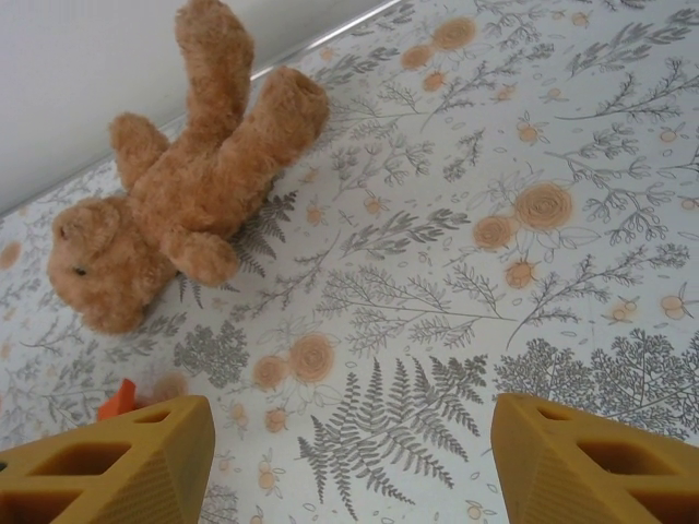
**Can you tell if the paper at x=116, y=401 is more than 0.2 meters away from the camera? True or false?**
true

**depth from camera for the teddy bear at x=187, y=186**
around 0.367 meters

**Estimate depth: the surface at x=287, y=202.**
around 0.418 meters

**Can you tell how far the surface at x=387, y=292 is from the camera?**
around 0.348 meters

**From the camera, how far is the surface at x=217, y=460?**
around 0.354 meters

**Report the depth value at the surface at x=439, y=149.**
around 0.374 meters

**Along the camera's viewing axis, how much farther is the surface at x=111, y=385 than the surface at x=497, y=163?**
around 0.076 meters

